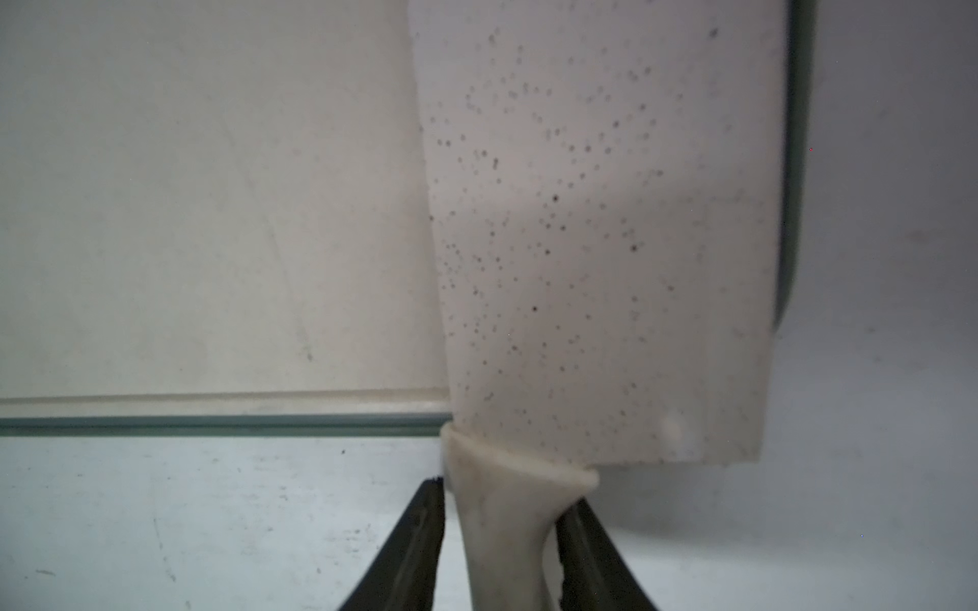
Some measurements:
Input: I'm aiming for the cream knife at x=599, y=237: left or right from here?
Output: right
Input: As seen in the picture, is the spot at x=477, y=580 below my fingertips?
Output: yes
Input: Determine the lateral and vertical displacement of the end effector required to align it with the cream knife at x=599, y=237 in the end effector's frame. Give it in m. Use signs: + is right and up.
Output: 0.022, 0.068
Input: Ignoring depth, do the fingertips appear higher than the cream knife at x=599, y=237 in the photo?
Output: no
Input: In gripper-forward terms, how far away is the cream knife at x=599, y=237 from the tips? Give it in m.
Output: 0.006
